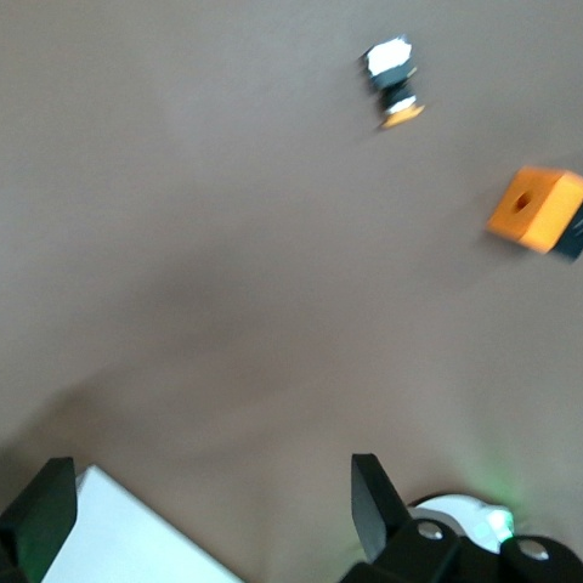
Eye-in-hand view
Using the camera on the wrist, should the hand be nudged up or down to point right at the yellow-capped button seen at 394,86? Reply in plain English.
Up, toward the yellow-capped button seen at 394,86.
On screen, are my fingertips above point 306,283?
No.
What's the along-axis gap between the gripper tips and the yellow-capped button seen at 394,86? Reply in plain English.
Around 12.9 inches forward.
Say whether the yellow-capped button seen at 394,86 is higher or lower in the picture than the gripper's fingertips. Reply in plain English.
The yellow-capped button seen at 394,86 is higher in the picture.
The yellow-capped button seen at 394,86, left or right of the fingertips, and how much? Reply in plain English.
6.4 inches to the right.
